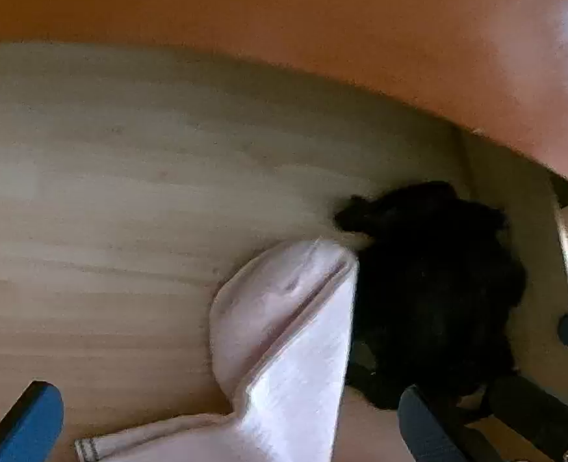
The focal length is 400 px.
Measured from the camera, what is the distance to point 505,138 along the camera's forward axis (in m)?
0.118

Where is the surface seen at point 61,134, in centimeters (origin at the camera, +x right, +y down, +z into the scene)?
(-10.3, -4.8, 16.4)

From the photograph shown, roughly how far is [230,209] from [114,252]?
5.8cm

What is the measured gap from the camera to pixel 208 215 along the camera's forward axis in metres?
0.183

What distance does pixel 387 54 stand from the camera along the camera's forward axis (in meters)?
0.085

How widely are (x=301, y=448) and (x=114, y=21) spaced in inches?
5.99

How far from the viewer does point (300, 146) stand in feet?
0.711

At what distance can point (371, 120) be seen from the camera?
0.246 m

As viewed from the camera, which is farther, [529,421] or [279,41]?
[529,421]

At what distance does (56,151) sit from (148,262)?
6.9 cm

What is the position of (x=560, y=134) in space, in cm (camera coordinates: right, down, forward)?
(9.9, -3.6, 11.3)

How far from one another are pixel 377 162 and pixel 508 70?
0.493 ft

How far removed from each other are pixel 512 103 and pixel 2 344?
201mm

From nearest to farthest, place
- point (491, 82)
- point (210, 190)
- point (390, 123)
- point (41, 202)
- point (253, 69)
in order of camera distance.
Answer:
point (491, 82) < point (41, 202) < point (210, 190) < point (253, 69) < point (390, 123)

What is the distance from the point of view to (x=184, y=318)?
0.538ft

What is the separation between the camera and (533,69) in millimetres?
86

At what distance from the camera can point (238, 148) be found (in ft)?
0.656

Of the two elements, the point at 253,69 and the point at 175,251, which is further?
the point at 253,69

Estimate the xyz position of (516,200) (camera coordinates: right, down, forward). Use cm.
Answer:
(15.7, -2.3, 23.5)

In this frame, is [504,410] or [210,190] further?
[210,190]

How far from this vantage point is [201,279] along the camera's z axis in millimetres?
172

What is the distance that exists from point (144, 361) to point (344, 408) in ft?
0.317

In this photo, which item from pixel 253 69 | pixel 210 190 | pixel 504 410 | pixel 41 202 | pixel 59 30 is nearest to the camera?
pixel 59 30
